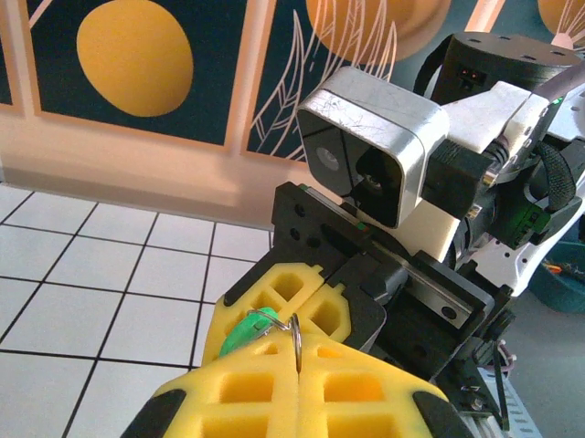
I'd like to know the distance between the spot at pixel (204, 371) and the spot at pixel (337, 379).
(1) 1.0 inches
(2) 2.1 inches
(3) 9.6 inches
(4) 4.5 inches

1

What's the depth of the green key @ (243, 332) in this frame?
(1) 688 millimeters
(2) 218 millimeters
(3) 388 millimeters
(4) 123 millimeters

4

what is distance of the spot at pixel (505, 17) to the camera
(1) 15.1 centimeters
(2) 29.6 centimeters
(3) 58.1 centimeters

3

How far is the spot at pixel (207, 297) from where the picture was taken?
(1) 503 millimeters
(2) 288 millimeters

1

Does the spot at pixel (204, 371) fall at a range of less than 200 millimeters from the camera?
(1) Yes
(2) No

1

